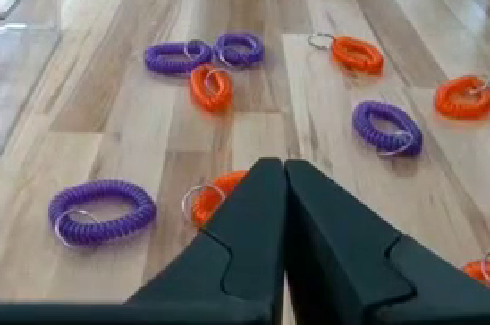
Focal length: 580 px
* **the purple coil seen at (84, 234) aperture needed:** 0.052 meters.
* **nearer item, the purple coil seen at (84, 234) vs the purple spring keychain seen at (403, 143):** The purple coil.
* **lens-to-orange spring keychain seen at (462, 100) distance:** 0.428 meters.
